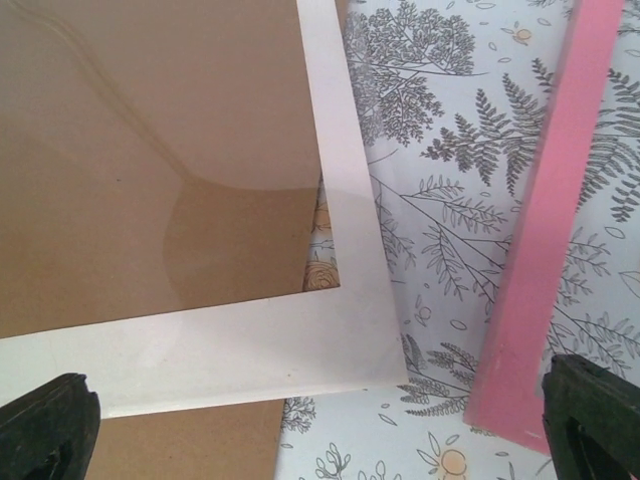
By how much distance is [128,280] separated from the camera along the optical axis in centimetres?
23.8

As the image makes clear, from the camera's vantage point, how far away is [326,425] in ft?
0.673

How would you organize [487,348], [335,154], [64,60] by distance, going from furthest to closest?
1. [64,60]
2. [335,154]
3. [487,348]

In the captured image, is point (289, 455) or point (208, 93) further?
point (208, 93)

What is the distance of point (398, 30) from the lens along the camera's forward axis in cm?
27.8

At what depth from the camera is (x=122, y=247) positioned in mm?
246

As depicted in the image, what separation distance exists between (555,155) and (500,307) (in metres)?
0.080

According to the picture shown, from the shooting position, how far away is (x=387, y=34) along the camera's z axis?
278 millimetres

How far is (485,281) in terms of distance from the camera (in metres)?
0.219

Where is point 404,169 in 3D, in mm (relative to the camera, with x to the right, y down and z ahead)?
(46, -40, 245)

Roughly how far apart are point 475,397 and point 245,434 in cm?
10.7

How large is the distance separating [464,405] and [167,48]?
0.940 ft

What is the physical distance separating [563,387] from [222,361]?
163 millimetres

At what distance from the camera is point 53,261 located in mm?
248

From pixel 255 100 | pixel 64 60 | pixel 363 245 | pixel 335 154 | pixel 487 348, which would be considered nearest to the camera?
pixel 487 348

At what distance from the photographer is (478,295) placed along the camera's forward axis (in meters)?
0.217

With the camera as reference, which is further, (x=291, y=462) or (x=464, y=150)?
(x=464, y=150)

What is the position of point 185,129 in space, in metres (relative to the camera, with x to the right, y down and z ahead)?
(-0.086, -0.070, 0.268)

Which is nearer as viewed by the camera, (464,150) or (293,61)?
(464,150)

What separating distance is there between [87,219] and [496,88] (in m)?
0.255

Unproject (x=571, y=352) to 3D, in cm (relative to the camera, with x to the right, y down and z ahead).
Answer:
(11.5, 5.2, 20.3)

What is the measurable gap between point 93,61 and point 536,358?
1.083 feet

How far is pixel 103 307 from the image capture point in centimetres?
23.5
